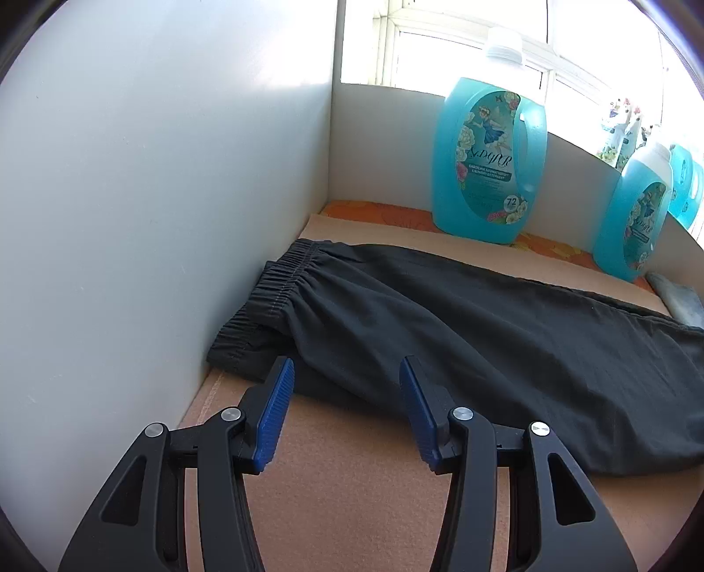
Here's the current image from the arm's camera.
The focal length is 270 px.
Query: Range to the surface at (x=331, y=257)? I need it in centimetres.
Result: Approximately 23.6 centimetres.
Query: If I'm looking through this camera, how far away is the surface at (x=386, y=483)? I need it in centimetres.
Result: It's 11.6 centimetres away.
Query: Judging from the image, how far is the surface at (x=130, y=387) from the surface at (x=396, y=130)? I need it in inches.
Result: Estimated: 15.0 inches.
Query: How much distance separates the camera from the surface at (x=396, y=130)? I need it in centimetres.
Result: The camera is 31.1 centimetres from the surface at (x=396, y=130).
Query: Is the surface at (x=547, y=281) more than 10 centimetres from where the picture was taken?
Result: Yes
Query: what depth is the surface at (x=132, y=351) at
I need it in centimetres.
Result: Maybe 9.4 centimetres.
